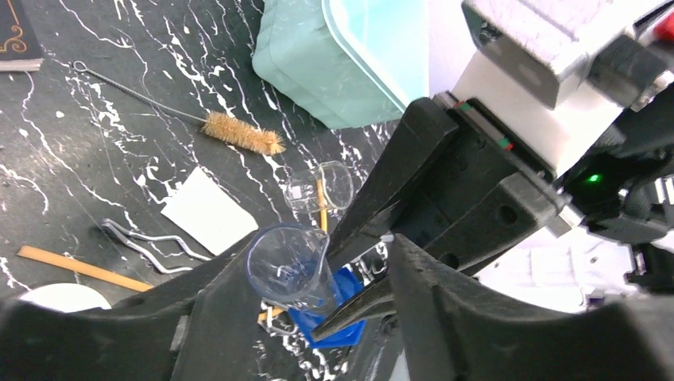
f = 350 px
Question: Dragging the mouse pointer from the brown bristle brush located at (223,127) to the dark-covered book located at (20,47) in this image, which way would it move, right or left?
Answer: left

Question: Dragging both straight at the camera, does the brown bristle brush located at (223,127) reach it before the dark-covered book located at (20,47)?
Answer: no

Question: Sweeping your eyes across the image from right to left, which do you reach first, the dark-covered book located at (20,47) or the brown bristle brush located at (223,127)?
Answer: the brown bristle brush

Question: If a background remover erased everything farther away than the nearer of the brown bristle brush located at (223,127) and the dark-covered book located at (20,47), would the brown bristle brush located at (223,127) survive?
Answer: no

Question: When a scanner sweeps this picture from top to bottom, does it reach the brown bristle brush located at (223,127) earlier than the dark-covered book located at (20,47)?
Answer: no

